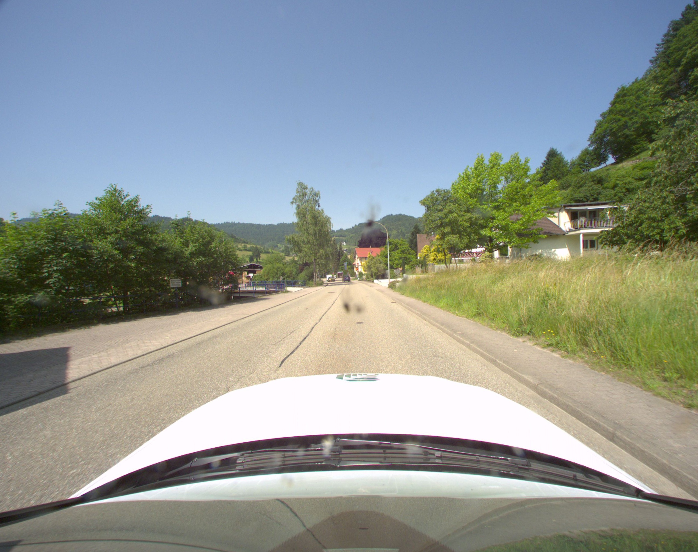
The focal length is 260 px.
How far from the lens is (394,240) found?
5730cm

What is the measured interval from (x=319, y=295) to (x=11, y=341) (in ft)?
51.4

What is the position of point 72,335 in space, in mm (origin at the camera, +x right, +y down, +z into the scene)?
(-10113, 2167, 9383)

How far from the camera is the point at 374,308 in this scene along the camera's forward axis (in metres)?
12.1

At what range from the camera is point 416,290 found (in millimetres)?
16158

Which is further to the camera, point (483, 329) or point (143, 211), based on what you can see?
point (143, 211)

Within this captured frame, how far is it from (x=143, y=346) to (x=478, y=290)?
31.6ft

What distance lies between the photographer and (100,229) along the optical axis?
1270 cm

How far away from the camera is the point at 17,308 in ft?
31.2

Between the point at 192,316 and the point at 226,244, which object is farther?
the point at 226,244

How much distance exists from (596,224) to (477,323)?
2634 cm

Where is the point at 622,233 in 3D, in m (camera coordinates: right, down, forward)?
(13.76, -2.05, 13.37)

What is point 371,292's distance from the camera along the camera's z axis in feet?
78.3

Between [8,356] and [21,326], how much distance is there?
21.7ft

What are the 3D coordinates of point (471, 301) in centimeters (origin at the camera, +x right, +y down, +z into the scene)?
(395, 91, 879)

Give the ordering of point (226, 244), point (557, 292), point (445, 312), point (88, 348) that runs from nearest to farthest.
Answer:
point (557, 292), point (88, 348), point (445, 312), point (226, 244)

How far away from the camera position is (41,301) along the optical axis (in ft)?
33.3

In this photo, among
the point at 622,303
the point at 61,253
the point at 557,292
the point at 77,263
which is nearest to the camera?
the point at 622,303

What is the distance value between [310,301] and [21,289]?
1243cm

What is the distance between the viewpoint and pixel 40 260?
10.8 m

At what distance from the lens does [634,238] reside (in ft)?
41.0

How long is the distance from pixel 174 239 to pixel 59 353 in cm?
1272

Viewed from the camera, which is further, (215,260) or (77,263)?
(215,260)
